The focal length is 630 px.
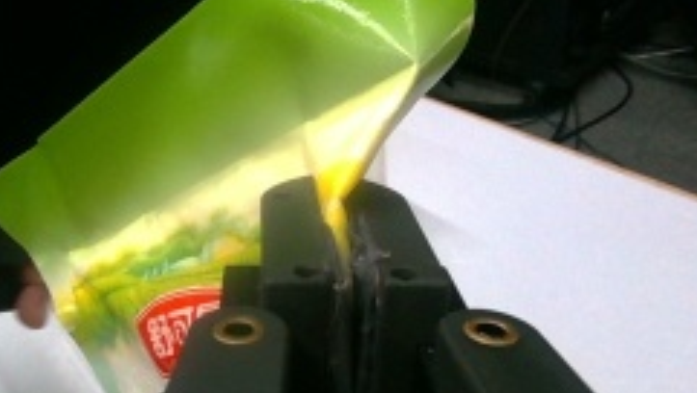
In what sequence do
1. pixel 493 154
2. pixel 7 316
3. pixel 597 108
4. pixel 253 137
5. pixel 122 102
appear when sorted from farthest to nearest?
pixel 597 108 → pixel 493 154 → pixel 7 316 → pixel 122 102 → pixel 253 137

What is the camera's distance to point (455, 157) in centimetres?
56.3

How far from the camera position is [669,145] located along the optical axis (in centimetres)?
169.6

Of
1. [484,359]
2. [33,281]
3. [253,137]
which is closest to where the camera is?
[484,359]

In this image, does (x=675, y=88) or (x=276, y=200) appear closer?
(x=276, y=200)

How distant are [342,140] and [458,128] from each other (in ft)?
1.664

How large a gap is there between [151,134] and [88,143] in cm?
2.4

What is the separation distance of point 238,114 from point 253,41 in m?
0.014

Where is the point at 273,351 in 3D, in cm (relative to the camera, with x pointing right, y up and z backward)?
(-0.8, -1.7, -6.7)

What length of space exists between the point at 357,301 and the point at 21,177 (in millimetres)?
112

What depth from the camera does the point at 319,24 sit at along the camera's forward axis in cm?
11.5

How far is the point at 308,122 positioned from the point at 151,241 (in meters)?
0.048

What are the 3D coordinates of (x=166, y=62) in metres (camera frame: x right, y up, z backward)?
(-0.039, 0.029, -0.132)

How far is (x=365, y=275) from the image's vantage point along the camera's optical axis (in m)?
0.083

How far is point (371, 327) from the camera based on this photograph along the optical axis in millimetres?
80

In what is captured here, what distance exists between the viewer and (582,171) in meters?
0.531

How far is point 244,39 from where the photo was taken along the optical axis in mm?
121

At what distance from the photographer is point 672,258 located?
44.8cm

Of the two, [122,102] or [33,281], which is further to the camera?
[33,281]

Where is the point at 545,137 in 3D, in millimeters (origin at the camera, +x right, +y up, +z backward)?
(517, 158, -1768)

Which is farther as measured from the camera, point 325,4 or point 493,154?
point 493,154

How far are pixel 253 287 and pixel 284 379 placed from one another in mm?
25

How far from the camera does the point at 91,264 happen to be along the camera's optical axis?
144mm
